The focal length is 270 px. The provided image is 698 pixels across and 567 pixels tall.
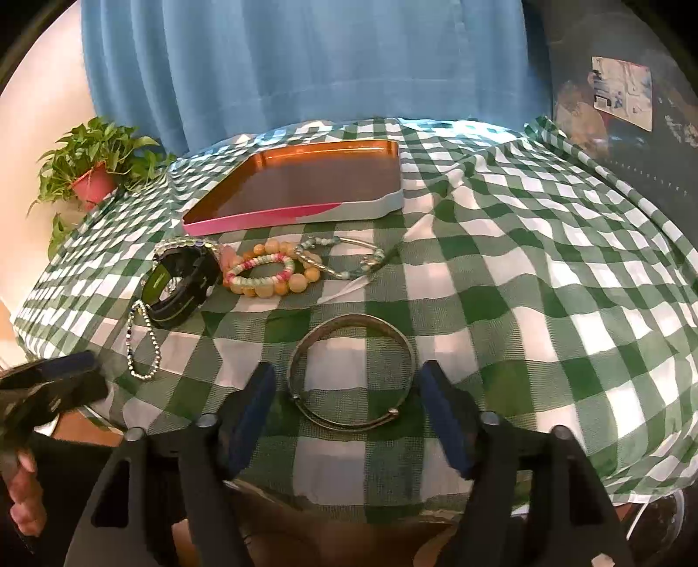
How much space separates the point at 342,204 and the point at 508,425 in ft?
0.644

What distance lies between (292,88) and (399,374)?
0.673m

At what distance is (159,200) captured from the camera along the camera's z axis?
0.405 metres

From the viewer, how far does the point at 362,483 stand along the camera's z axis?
0.090m

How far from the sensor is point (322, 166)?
35.9 cm

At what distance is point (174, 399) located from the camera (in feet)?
0.409

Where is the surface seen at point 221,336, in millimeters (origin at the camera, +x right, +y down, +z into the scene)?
(-80, 26, 155)

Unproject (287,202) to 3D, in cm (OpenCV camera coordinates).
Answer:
(-6.7, -10.4, 28.0)

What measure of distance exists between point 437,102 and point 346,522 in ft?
2.087

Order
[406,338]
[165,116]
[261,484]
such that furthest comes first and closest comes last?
[165,116], [406,338], [261,484]

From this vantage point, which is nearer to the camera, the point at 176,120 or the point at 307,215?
the point at 307,215

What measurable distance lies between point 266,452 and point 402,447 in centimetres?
6.0

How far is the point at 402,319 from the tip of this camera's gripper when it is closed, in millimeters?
43

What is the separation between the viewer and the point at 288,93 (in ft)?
1.653

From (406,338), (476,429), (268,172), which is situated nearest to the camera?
(476,429)

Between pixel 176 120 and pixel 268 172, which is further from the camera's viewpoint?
pixel 176 120

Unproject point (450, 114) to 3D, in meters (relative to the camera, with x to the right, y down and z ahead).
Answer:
(0.218, -0.384, 0.443)

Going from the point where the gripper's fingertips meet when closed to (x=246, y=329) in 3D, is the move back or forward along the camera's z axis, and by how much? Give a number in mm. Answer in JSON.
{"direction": "forward", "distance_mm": 28}

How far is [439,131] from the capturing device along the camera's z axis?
46.9 cm

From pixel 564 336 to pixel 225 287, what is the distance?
0.766 ft

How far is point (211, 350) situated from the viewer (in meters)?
0.148

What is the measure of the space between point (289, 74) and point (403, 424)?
2.310ft

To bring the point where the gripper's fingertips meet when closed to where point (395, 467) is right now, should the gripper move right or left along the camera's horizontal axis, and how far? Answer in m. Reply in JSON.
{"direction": "right", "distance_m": 0.019}

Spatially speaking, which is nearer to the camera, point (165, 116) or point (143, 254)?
point (143, 254)

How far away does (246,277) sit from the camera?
0.631 ft

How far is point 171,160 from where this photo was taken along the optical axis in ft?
1.861

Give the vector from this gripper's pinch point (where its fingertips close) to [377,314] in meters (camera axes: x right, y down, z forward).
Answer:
(0.016, -0.026, 0.025)
